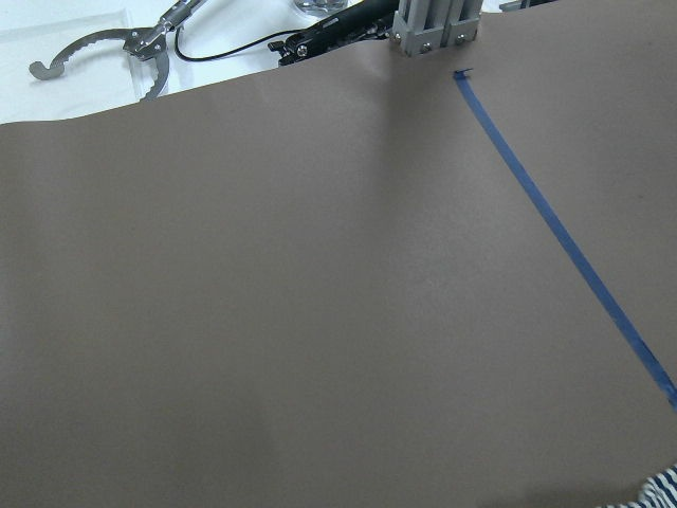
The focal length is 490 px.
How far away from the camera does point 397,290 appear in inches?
12.66

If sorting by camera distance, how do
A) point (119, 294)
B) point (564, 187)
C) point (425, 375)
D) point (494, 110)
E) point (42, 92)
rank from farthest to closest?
point (42, 92), point (494, 110), point (564, 187), point (119, 294), point (425, 375)

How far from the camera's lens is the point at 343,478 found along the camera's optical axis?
27.0 cm

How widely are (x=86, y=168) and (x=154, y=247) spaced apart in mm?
89

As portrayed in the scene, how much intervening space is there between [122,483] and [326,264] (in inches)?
6.81

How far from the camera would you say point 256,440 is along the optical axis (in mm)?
278

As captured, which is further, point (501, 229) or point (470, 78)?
point (470, 78)

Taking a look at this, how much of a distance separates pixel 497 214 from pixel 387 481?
0.194 m

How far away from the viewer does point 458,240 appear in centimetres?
34.0

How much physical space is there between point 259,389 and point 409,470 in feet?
0.317

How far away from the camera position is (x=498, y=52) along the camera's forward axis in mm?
428

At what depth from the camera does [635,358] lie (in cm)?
30.4

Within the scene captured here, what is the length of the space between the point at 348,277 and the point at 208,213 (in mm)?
110

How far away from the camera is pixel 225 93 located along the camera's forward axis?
0.400 metres

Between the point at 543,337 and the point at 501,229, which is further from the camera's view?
the point at 501,229

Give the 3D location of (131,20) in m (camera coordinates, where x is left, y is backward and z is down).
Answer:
(0.252, -0.596, -0.287)

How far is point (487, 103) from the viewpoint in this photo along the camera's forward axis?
400mm

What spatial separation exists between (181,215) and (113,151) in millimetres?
81

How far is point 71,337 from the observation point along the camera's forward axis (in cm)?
30.4

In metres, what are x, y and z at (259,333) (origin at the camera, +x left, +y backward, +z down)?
(0.049, -0.307, 0.048)

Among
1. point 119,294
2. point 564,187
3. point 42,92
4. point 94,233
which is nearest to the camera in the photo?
point 119,294

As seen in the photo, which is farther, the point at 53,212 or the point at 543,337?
the point at 53,212

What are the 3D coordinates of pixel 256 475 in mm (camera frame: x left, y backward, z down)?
(45, -270, 120)
